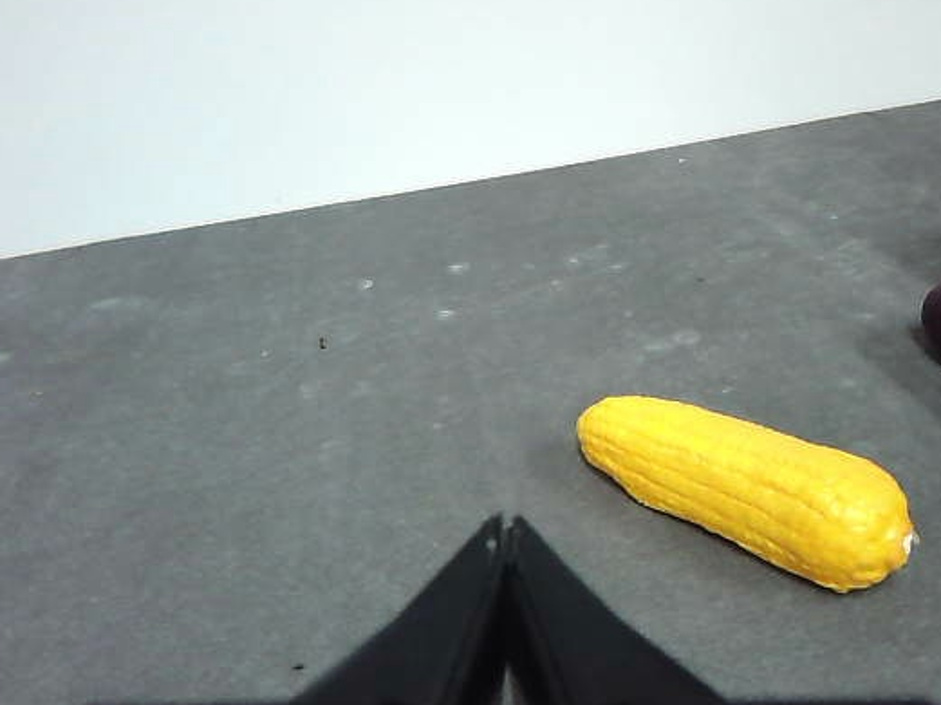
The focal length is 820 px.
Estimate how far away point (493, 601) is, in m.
0.11
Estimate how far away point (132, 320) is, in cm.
55.4
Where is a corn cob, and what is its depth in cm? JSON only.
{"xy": [743, 488], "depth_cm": 28.7}
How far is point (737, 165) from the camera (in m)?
0.69
